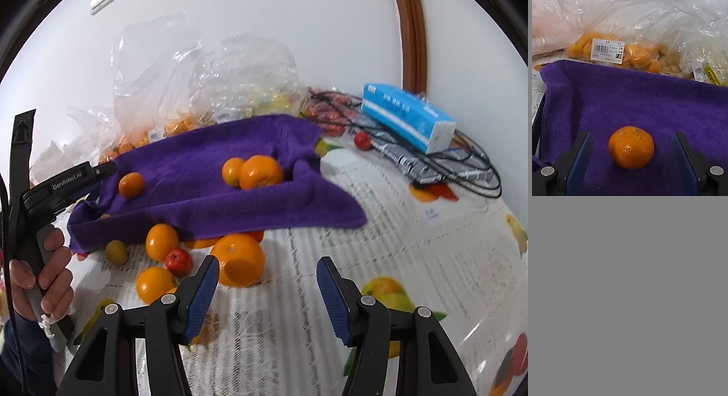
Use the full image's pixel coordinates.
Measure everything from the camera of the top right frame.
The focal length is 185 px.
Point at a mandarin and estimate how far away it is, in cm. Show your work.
Pixel: (631, 147)
Endpoints: (607, 147), (654, 147)
Size in pixels = 654 - 607 = 47 px
True size ~ 4.2 cm
Depth = focal length * true size / size in pixels = 185 * 4.2 / 47 = 16.5 cm
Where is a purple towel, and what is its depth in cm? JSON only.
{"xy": [665, 108], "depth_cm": 25.8}
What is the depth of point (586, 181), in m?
0.145
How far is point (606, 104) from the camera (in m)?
0.232
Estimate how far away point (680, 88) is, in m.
0.269
